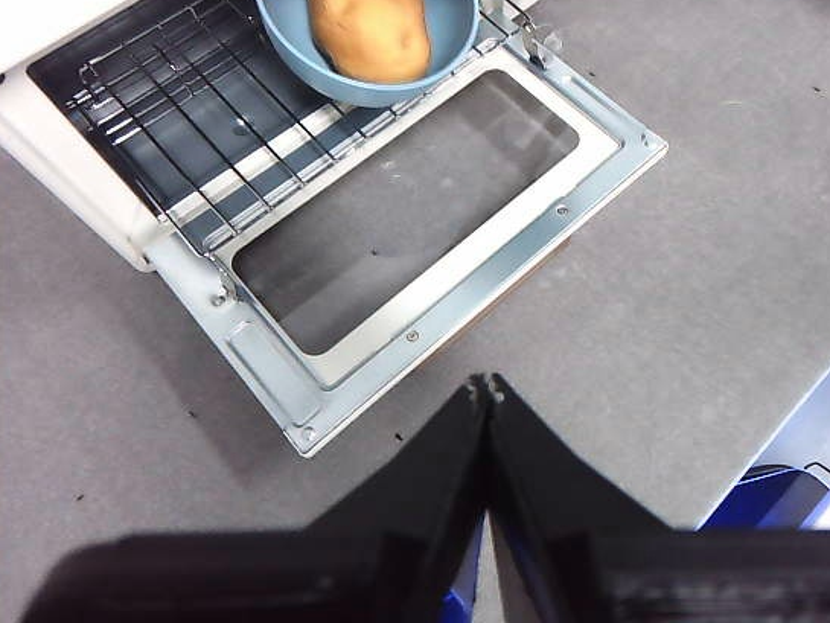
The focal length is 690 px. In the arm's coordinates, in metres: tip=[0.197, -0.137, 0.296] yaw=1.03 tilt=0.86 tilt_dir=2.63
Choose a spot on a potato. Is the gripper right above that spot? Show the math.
Potato: pixel (367, 6)
Spot straight below the gripper: (509, 570)
Offset right in the picture: about -0.071 m
Offset up in the picture: about 0.278 m
Picture right, in the arm's axes = (cos(yaw), sin(yaw)) = (cos(1.03), sin(1.03)) = (0.515, 0.857)
Picture up, in the arm's axes = (-sin(yaw), cos(yaw)) = (-0.857, 0.515)
Move = offset right * picture right + offset up * picture up = -0.071 * (0.515, 0.857) + 0.278 * (-0.857, 0.515) = (-0.275, 0.082) m
New position = tip + move = (0.197, -0.137) + (-0.275, 0.082) = (-0.078, -0.055) m
Distance to move = sqrt((-0.275)^2 + 0.082^2) = 0.287 m
Lined up (within 0.02 m)? 0.287 >= 0.02, so no
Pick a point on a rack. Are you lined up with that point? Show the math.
Rack: pixel (185, 99)
Spot straight below the gripper: (509, 570)
Offset right in the picture: about -0.219 m
Offset up in the picture: about 0.299 m
Picture right, in the arm's axes = (cos(yaw), sin(yaw)) = (cos(1.03), sin(1.03)) = (0.515, 0.857)
Picture up, in the arm's axes = (-sin(yaw), cos(yaw)) = (-0.857, 0.515)
Move = offset right * picture right + offset up * picture up = -0.219 * (0.515, 0.857) + 0.299 * (-0.857, 0.515) = (-0.369, -0.034) m
New position = tip + move = (0.197, -0.137) + (-0.369, -0.034) = (-0.172, -0.171) m
Distance to move = sqrt((-0.369)^2 + (-0.034)^2) = 0.371 m
Lined up (within 0.02 m)? 0.371 >= 0.02, so no
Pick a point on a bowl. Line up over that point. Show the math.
Bowl: pixel (288, 2)
Spot straight below the gripper: (509, 570)
Offset right in the picture: about -0.123 m
Offset up in the picture: about 0.302 m
Picture right, in the arm's axes = (cos(yaw), sin(yaw)) = (cos(1.03), sin(1.03)) = (0.515, 0.857)
Picture up, in the arm's axes = (-sin(yaw), cos(yaw)) = (-0.857, 0.515)
Move = offset right * picture right + offset up * picture up = -0.123 * (0.515, 0.857) + 0.302 * (-0.857, 0.515) = (-0.322, 0.050) m
New position = tip + move = (0.197, -0.137) + (-0.322, 0.050) = (-0.125, -0.087) m
Distance to move = sqrt((-0.322)^2 + 0.050^2) = 0.326 m
Lined up before the move (within 0.02 m)? 0.326 >= 0.02, so no
